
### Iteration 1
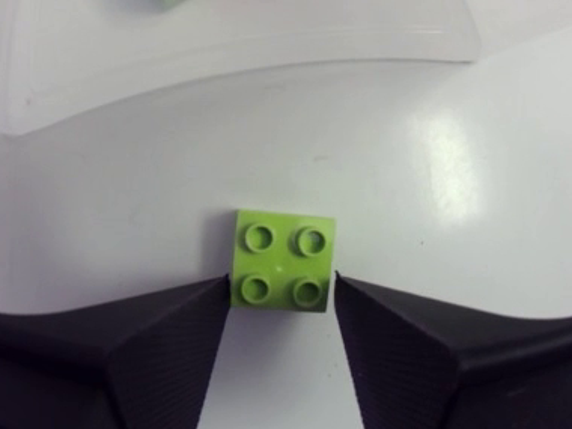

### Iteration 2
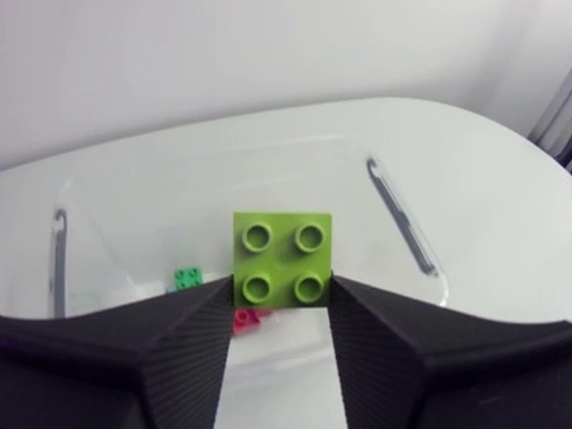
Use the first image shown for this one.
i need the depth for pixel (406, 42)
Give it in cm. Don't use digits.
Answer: thirteen centimetres
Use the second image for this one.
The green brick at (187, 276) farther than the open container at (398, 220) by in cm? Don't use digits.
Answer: nine centimetres
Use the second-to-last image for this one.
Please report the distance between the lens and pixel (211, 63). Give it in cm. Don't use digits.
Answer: twelve centimetres
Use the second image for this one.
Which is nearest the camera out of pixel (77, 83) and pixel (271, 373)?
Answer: pixel (271, 373)
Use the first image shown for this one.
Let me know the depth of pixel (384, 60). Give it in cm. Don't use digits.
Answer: thirteen centimetres
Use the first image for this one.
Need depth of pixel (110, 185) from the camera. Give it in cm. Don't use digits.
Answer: twelve centimetres
